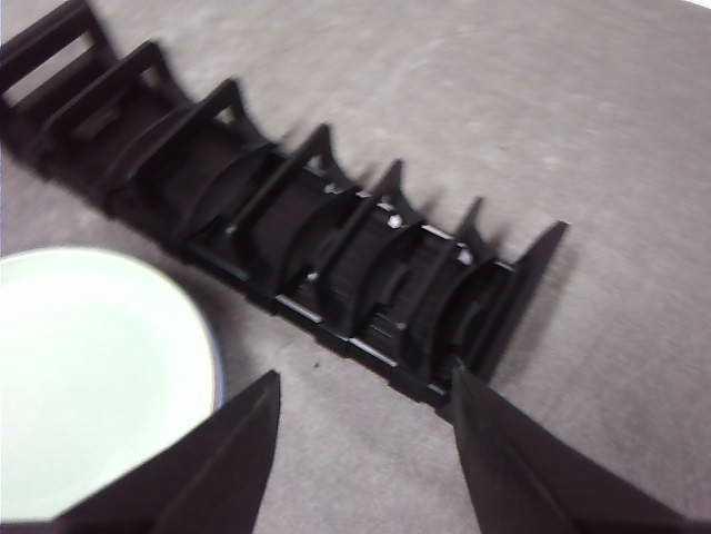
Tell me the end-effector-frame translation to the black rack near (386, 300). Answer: right: 1.4 centimetres; down: 7.3 centimetres; forward: 20.3 centimetres
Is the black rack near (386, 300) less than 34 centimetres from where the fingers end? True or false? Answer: true
